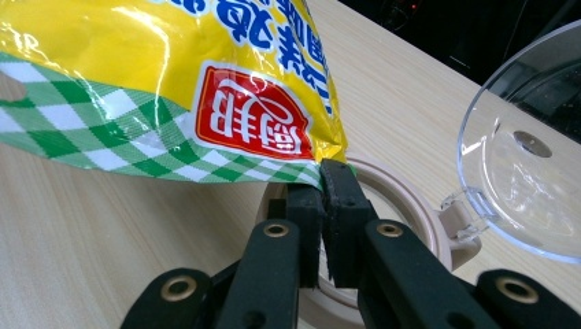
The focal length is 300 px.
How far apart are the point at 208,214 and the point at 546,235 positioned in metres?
0.182

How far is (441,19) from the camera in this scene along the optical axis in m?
1.638

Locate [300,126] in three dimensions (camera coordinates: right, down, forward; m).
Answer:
(0.004, -0.013, 0.100)

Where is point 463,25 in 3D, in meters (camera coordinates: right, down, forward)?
(0.901, -0.723, 1.523)

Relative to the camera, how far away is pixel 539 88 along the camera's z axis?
0.119 m

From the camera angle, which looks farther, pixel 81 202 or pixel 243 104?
pixel 81 202

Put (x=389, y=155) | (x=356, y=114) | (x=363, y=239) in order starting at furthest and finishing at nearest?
1. (x=356, y=114)
2. (x=389, y=155)
3. (x=363, y=239)

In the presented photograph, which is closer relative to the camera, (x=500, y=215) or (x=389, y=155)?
(x=500, y=215)

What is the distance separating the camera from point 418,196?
13.6 cm

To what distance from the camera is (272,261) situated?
6.1cm

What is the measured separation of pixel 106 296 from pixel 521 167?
213mm

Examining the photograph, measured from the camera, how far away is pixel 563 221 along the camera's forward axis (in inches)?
4.09

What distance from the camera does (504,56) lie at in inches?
61.30

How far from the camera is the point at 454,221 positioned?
12.9cm

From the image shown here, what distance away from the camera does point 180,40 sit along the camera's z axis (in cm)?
7.7

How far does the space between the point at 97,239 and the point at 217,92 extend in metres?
0.153

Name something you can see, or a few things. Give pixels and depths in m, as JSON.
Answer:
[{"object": "bag", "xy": [170, 70], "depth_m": 0.075}, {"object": "round beige container", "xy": [417, 211], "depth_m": 0.132}]
